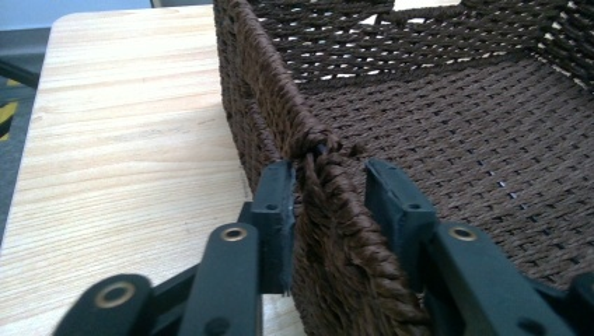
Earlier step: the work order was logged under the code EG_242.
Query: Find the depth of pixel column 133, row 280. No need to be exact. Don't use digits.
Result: Sixty-one millimetres
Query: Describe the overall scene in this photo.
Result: A dark brown woven basket sits on a light wooden surface. Black gripper fingers with round metal fasteners reach in from the bottom, on either side of the basket's rim. A bit of the floor shows at the left edge.
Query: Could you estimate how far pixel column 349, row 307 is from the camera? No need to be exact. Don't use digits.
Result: Eighty-six millimetres
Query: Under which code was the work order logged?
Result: The work order was logged under the code EG_242.
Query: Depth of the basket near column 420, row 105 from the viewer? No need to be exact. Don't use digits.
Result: Two hundred seventy-two millimetres
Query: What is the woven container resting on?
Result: The woven container is resting on a light wooden tabletop.
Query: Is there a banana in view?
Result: No, there isn't.
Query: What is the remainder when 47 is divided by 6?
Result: The remainder is 5.
